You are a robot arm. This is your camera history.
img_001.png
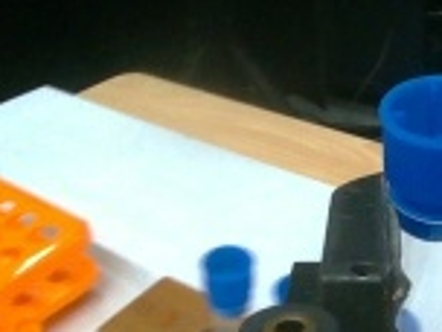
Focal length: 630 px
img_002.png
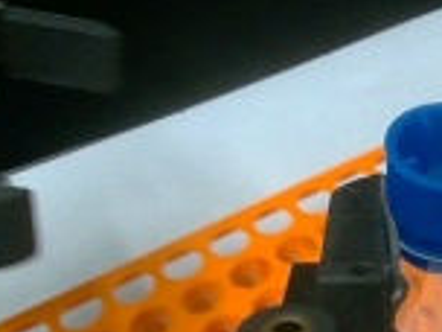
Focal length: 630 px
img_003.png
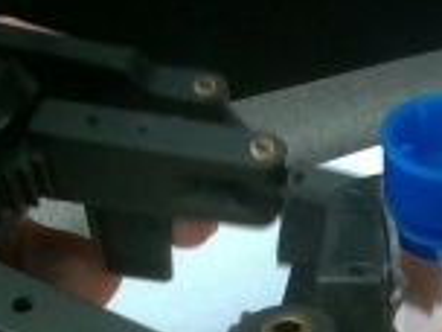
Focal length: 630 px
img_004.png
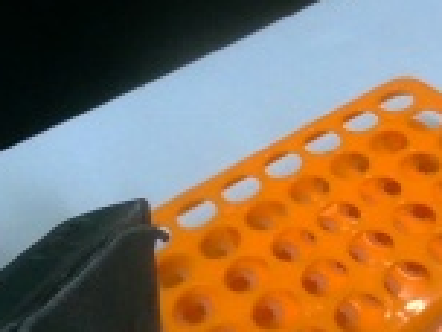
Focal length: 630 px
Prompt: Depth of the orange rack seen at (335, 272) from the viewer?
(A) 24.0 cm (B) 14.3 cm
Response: (A)

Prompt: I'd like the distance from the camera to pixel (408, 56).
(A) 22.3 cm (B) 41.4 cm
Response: (B)

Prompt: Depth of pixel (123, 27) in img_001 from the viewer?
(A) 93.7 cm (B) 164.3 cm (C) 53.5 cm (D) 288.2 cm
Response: (B)

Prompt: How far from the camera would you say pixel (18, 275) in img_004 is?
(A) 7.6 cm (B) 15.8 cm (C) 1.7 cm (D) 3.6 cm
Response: (A)

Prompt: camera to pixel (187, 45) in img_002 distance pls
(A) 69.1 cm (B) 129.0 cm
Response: (B)

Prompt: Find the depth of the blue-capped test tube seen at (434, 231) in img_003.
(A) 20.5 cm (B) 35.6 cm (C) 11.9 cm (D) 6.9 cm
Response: (D)

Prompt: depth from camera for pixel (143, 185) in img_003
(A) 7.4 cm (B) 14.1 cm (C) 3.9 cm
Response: (B)

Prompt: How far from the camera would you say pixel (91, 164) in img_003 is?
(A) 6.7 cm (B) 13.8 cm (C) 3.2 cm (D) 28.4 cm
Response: (B)

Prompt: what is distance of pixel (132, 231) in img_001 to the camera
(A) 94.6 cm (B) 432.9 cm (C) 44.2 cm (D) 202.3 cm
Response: (C)

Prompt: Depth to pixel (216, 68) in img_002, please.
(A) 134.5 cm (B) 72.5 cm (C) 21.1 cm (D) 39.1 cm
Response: (A)

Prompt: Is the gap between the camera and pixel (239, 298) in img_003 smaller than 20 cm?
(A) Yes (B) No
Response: (B)

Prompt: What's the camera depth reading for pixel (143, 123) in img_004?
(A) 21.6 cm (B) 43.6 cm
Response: (B)

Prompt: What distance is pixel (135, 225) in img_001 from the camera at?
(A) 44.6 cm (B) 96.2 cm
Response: (A)

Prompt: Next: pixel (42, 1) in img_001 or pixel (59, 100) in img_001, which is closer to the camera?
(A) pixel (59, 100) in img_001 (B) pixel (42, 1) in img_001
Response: (A)

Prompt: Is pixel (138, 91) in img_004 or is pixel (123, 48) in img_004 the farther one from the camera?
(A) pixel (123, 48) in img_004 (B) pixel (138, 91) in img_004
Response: (A)

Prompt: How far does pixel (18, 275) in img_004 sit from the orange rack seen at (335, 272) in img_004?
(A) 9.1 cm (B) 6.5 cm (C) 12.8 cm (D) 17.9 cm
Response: (D)

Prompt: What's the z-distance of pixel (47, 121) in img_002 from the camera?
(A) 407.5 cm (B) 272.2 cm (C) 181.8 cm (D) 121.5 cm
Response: (D)

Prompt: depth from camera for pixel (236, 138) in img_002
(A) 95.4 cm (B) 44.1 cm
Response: (B)

